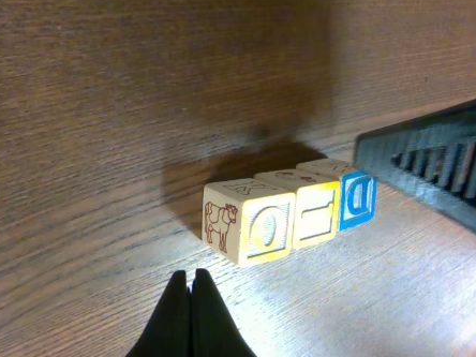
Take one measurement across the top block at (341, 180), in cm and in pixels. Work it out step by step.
True size ≈ 4.0 cm
Endpoints: (326, 159), (369, 220)
Apparent size = √((369 - 326)² + (220 - 159)²) = 75 px
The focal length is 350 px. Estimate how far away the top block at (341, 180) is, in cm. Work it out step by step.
Depth = focal length × true size / apparent size = 350 × 4.0 / 75 = 18.7 cm
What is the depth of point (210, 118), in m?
0.163
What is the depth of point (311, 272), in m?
0.220
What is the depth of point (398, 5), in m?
0.219
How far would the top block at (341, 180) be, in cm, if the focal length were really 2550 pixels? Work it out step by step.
Depth = focal length × true size / apparent size = 2550 × 4.0 / 75 = 136.0 cm
